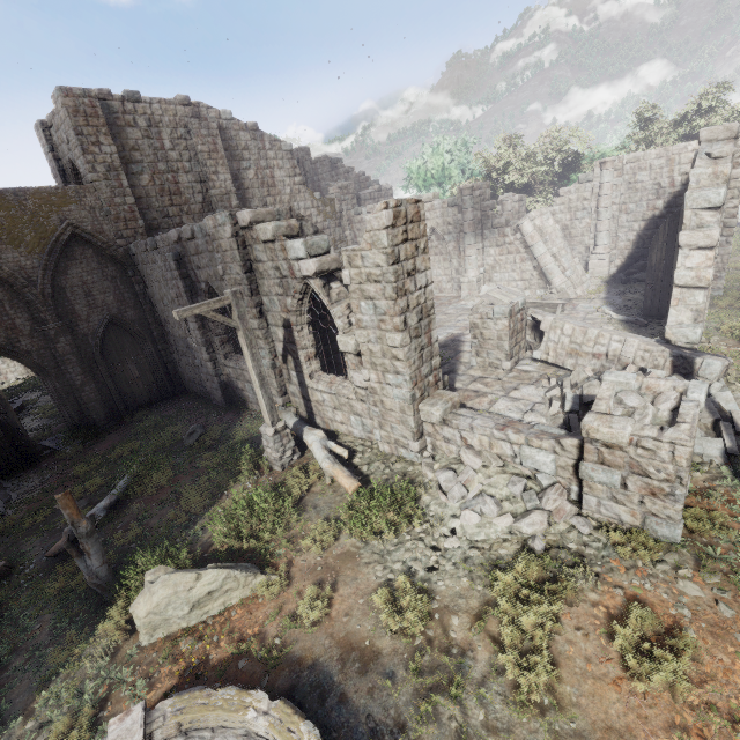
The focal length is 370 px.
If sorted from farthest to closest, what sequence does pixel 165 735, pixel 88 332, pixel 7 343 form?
pixel 88 332 → pixel 7 343 → pixel 165 735

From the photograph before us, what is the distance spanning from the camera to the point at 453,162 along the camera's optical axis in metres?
35.0

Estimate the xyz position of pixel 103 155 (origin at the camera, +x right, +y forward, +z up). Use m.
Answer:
(-11.25, 15.62, 9.06)

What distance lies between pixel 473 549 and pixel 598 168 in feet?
72.1

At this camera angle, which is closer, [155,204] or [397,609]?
[397,609]

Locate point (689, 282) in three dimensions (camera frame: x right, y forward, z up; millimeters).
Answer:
(8357, 9672, 2282)

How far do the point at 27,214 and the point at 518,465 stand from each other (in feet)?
62.3

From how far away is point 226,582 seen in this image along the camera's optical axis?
6.16 meters

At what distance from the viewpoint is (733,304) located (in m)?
13.4

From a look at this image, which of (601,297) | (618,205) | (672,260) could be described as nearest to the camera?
(672,260)

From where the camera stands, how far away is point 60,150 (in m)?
17.7

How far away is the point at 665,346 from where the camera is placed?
9547 mm

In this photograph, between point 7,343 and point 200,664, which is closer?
point 200,664

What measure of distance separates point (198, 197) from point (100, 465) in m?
13.6

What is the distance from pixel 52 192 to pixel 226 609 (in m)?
17.1

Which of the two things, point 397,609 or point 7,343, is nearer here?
point 397,609

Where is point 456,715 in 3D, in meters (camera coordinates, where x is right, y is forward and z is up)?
(0.99, 4.24, -3.95)

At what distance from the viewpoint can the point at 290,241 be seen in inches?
359

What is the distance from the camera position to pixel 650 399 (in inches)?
236

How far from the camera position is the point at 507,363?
11773mm

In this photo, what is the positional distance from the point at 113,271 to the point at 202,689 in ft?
57.5

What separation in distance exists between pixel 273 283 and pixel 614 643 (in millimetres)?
9988

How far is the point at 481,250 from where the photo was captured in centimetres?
2052
